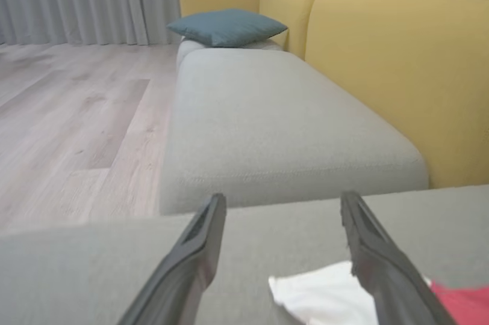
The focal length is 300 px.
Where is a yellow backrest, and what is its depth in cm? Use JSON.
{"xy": [462, 67], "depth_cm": 58.7}
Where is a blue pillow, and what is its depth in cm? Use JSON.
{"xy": [226, 26], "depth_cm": 145.0}
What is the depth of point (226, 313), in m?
0.253
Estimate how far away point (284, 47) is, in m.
1.726
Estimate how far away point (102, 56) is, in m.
2.594
